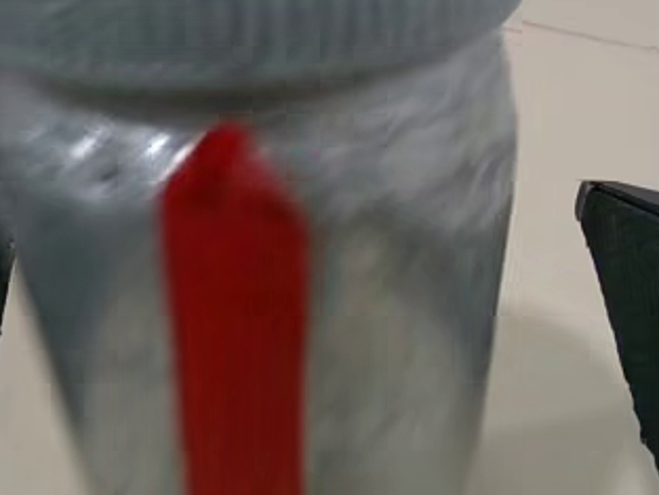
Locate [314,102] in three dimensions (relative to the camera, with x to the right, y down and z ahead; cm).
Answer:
(-0.1, -1.1, 6.4)

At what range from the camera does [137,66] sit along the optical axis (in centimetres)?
6.1

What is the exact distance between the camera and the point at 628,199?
0.098 metres

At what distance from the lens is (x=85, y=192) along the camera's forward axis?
2.70 inches

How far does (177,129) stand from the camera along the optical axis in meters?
0.062

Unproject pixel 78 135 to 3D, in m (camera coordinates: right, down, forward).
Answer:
(-0.021, -0.009, 0.067)

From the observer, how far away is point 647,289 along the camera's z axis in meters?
0.091

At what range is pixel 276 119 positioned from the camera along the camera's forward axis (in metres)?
0.062

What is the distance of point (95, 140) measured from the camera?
66 mm

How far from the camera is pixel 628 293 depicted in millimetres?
95

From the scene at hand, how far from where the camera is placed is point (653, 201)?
0.094m
